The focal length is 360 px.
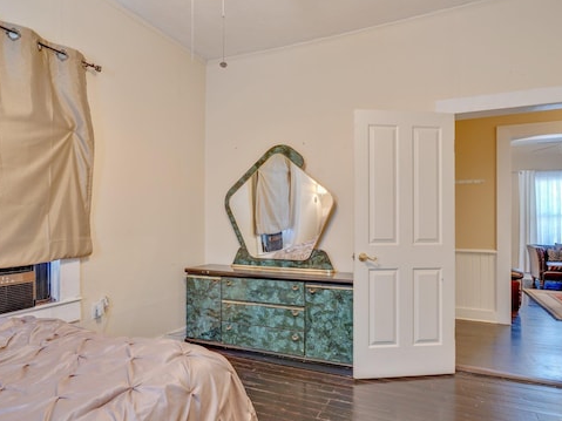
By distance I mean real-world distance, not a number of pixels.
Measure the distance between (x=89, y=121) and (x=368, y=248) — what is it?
223cm

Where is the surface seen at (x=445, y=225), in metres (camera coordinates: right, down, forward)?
(1.28, 0.12, 2.78)

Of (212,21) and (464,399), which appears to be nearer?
(464,399)

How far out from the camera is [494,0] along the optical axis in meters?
2.78

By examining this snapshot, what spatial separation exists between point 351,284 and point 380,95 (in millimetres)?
1669

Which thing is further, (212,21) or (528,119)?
(528,119)

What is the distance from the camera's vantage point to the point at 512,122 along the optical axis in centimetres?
430

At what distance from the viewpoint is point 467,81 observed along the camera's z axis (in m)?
2.88

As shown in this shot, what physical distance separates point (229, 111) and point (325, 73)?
1063 millimetres

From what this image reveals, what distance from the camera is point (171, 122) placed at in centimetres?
338

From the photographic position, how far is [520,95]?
2.71 metres

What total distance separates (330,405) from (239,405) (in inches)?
43.2

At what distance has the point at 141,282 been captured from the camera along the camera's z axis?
3.02 metres

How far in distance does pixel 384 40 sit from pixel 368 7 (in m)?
0.36

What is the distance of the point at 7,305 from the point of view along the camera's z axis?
2091 millimetres

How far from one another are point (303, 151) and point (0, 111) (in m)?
2.28

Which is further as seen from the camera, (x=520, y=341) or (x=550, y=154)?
(x=550, y=154)

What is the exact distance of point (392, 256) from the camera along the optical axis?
2.76 meters

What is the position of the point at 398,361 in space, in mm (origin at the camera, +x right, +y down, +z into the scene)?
(911, 1178, 2735)

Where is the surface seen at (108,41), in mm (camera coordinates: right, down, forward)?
(-1305, -1275, 2761)

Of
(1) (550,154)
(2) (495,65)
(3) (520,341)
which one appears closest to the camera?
(2) (495,65)

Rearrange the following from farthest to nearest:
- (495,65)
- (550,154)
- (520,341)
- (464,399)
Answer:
1. (550,154)
2. (520,341)
3. (495,65)
4. (464,399)

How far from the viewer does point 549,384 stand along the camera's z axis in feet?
8.37
